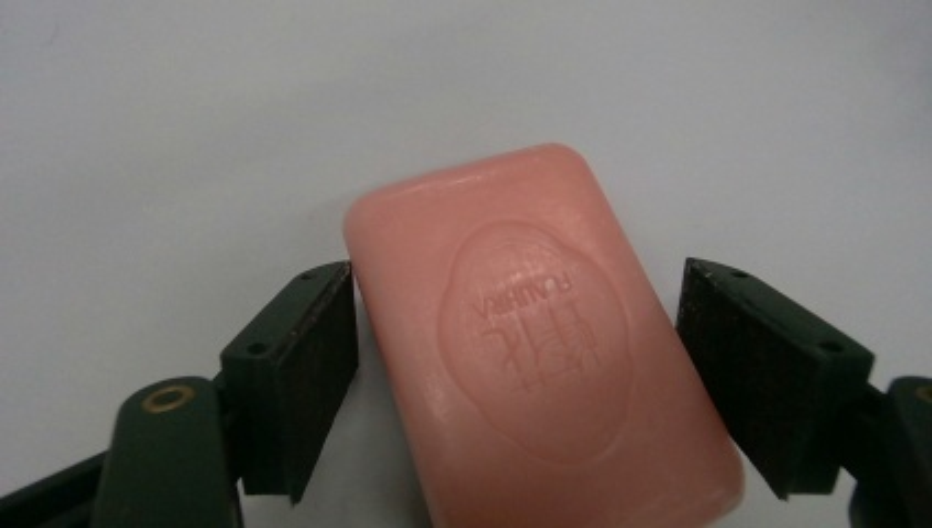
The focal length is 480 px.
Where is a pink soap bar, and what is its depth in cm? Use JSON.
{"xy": [568, 434], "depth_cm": 7.8}
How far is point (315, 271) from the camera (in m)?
0.086
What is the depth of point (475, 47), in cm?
14.1
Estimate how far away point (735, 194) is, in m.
0.128
